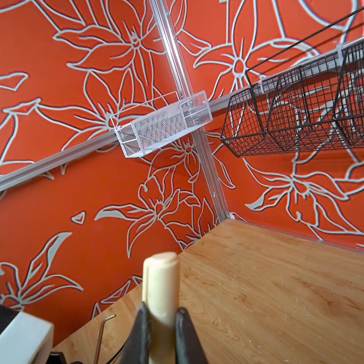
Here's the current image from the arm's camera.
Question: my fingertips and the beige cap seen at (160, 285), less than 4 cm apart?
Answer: yes

